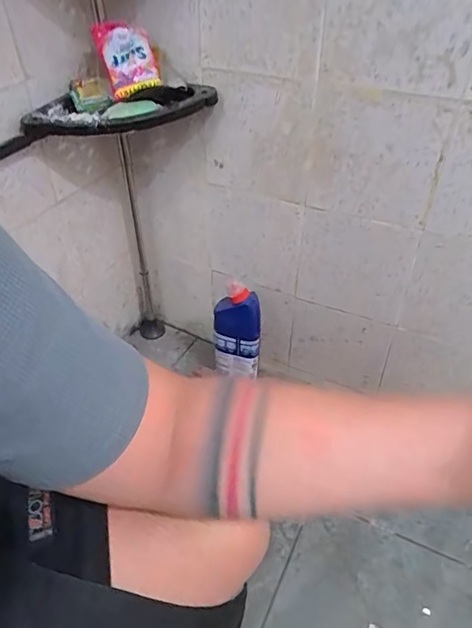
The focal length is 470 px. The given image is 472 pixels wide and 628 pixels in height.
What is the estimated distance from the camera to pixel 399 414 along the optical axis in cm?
31.6

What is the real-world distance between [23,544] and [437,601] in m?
0.661

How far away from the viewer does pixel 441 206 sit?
742 mm

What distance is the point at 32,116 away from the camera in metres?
0.731

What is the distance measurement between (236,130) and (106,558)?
2.270 feet

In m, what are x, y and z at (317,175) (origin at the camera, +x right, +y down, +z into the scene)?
(0.137, -0.233, 0.798)

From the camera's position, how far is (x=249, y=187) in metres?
0.876

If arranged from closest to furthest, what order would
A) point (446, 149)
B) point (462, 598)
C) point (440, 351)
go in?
point (446, 149), point (462, 598), point (440, 351)

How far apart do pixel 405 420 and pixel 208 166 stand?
0.704 meters

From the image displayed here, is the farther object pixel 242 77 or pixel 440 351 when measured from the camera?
pixel 440 351

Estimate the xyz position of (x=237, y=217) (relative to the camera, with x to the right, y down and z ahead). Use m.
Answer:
(0.004, -0.191, 0.932)

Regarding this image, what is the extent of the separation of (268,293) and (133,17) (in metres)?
0.565

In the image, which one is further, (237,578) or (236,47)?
(236,47)

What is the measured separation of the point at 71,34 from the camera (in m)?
0.795

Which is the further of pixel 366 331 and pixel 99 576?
pixel 366 331

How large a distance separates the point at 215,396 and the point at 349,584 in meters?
0.574

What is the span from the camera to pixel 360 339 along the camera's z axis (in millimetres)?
931

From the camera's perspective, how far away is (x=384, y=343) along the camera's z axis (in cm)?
91.0

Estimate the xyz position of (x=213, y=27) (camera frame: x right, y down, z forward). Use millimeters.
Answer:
(-37, -468, 772)

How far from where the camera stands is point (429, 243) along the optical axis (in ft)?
2.440

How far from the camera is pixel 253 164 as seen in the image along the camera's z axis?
852 mm

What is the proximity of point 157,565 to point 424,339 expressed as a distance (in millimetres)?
648

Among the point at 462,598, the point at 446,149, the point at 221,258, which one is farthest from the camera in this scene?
the point at 221,258
